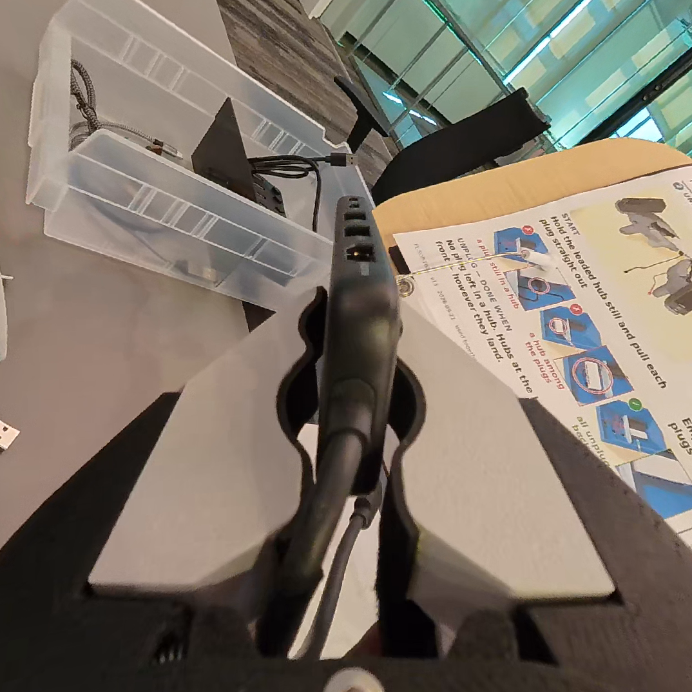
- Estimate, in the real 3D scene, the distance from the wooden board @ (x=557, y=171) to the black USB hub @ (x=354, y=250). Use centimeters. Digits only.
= 27.7
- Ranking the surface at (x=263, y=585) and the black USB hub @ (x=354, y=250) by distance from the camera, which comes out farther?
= black USB hub @ (x=354, y=250)
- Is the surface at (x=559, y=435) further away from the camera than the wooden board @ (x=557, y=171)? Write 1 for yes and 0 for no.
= 0
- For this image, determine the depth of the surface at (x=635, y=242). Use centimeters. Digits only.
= 29.7
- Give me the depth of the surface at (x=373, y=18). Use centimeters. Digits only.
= 482.9
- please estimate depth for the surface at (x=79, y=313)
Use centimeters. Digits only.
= 34.1
